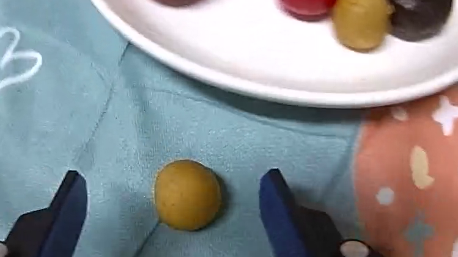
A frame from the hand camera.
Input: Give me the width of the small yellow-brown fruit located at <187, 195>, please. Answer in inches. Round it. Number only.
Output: 1
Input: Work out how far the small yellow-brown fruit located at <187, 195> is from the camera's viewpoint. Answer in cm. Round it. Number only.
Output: 13
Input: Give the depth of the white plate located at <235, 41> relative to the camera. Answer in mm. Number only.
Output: 175
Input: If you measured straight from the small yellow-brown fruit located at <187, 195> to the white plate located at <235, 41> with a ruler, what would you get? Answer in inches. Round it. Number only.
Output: 3
